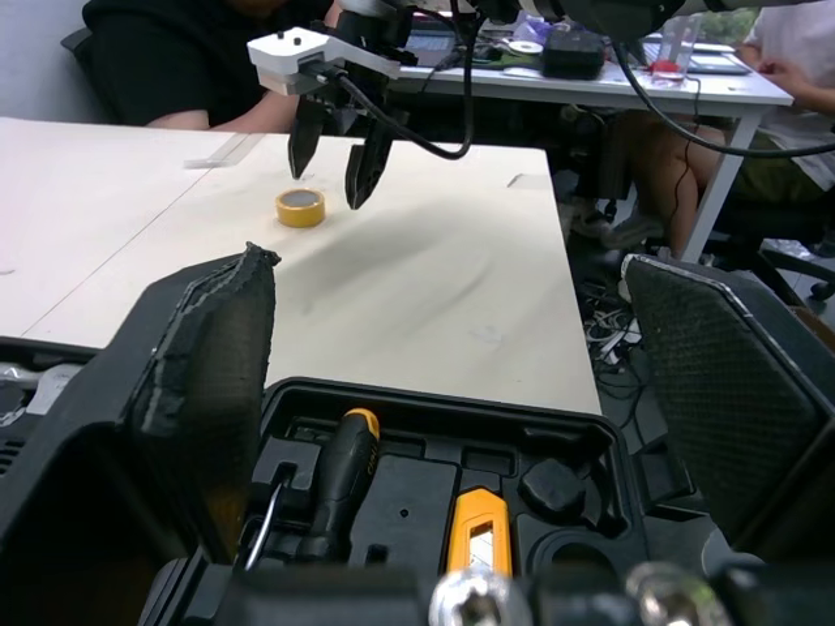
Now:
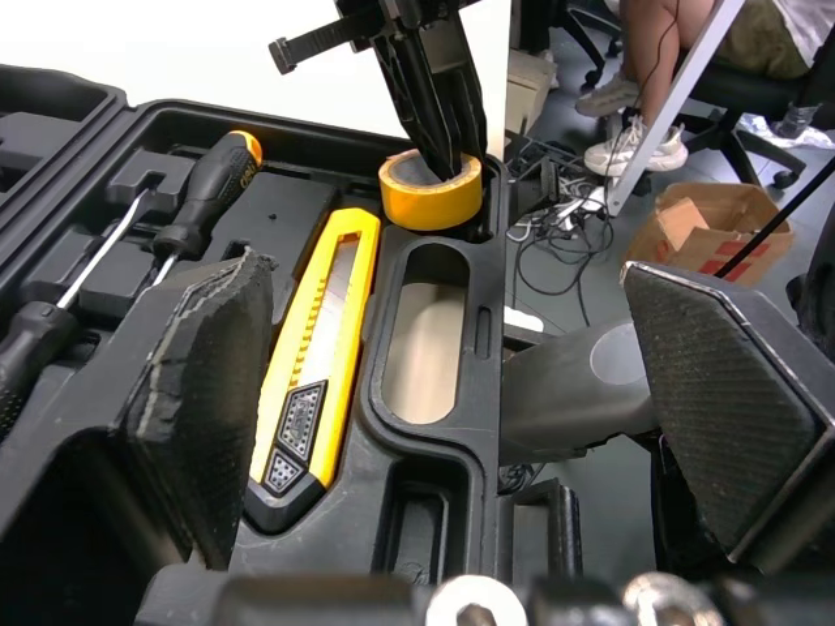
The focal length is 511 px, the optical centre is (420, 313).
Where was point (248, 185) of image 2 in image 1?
[375, 472]
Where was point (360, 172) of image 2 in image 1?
[472, 436]
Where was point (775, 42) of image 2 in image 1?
[789, 176]
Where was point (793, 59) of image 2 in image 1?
[810, 187]
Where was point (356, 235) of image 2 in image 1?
[487, 525]
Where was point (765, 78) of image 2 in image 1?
[789, 208]
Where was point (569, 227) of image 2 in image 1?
[615, 361]
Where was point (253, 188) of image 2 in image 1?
[381, 476]
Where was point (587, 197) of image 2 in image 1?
[627, 329]
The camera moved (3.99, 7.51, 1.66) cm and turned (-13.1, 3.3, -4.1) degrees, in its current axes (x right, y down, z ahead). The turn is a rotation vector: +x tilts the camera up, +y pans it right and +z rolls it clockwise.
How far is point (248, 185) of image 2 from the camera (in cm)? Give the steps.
Match in image 1: (375, 472)
Lens distortion: small
Corrected for the turn = (375, 472) rotated by (13.1, -3.3, 4.1) degrees = (341, 347)
Parallax in y = 347 − 185 = 162 px
Pixels from centre = 347 − 313 = 34 px
Depth = (focal length × move down − pixels from centre × move ahead) ÷ parallax = (511 × 7.51 − 34 × 1.66) ÷ 162 = (3837.61 − 56.44) ÷ 162 = 3781.17 ÷ 162 = 23.3 cm
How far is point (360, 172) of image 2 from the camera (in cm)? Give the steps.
Match in image 1: (472, 436)
Lens distortion: small
Corrected for the turn = (472, 436) rotated by (13.1, -3.3, 4.1) degrees = (437, 319)
Parallax in y = 319 − 172 = 147 px
Pixels from centre = 319 − 313 = 6 px
Depth = (focal length × move down − pixels from centre × move ahead) ÷ parallax = (511 × 7.51 − 6 × 1.66) ÷ 147 = (3837.61 − 9.96) ÷ 147 = 3827.65 ÷ 147 = 26.0 cm
